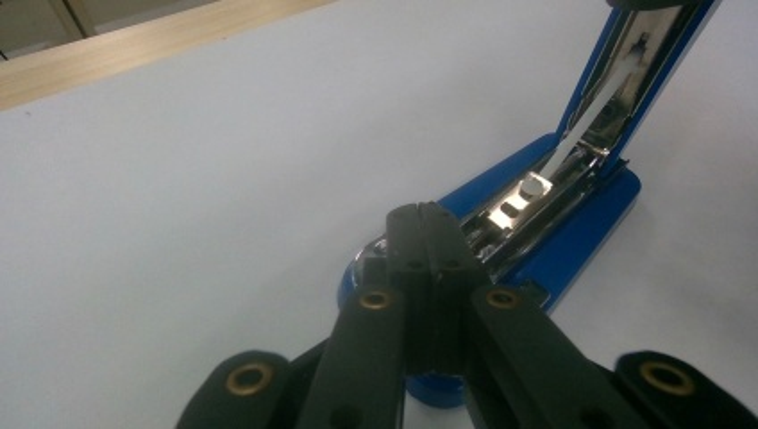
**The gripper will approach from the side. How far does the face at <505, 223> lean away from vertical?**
78°

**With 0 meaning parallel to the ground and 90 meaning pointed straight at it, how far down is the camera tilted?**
51°

